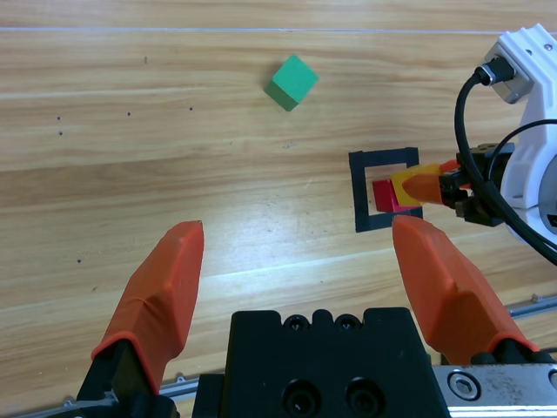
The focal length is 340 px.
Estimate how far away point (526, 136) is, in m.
0.253
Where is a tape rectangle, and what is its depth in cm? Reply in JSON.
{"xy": [360, 191], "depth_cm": 44.1}
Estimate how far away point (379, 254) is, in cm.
45.0
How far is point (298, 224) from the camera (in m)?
0.423
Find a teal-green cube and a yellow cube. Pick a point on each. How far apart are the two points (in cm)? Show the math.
Teal-green cube: at (293, 81), depth ≈ 37.4 cm
Yellow cube: at (399, 188), depth ≈ 39.6 cm
Difference in the image plane ≈ 17.0 cm
Depth difference = 39.6 - 37.4 = 2.2 cm
Distance = √(difference in the image plane² + depth difference²) = √(17.0² + 2.2²) = 17.1 cm
